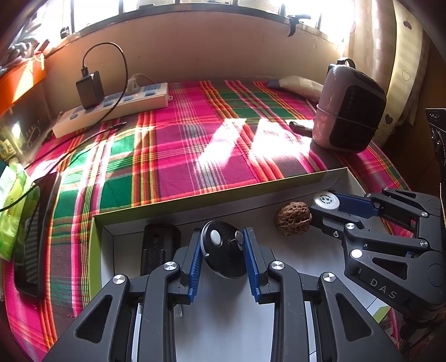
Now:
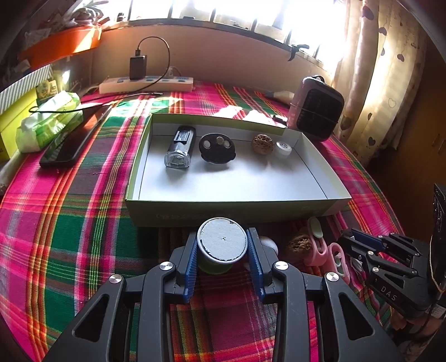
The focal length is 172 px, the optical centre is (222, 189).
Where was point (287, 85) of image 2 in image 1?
[291, 67]
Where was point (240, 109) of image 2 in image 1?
[243, 123]
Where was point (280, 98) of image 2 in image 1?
[289, 86]
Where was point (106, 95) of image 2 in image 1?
[62, 139]
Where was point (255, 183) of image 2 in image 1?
hidden
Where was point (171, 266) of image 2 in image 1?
on the gripper
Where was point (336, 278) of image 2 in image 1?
on the gripper
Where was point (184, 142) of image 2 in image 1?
hidden
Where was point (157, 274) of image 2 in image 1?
on the gripper
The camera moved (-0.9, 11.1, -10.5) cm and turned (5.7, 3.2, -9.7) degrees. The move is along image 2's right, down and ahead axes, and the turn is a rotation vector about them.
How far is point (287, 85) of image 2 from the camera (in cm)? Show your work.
Same point in image 1: (291, 67)
Lens distortion: too large to triangulate
Depth ≈ 54.1 cm
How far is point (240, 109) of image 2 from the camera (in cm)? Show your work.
Same point in image 1: (243, 123)
Lens distortion: too large to triangulate
Depth ≈ 35.2 cm
